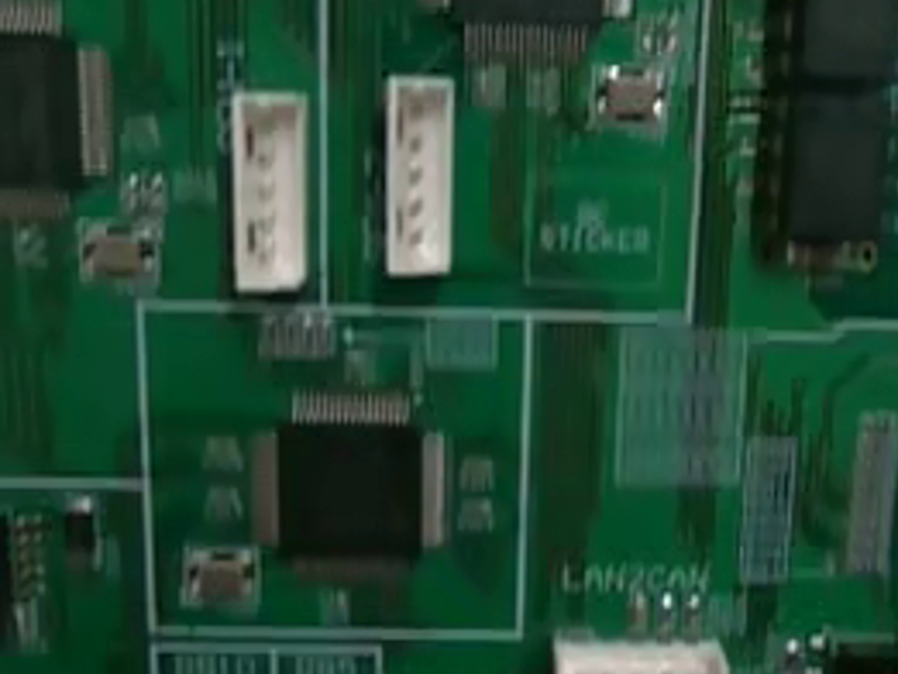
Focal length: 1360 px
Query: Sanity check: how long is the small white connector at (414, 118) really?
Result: roughly 1.3 cm
